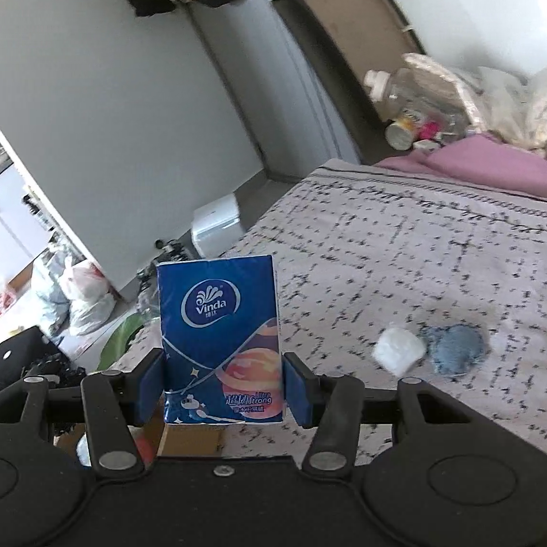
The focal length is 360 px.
Prompt: Which one is closer to the lens, the blue Vinda tissue pack or the white tissue seen at 398,350, in this image?
Response: The blue Vinda tissue pack.

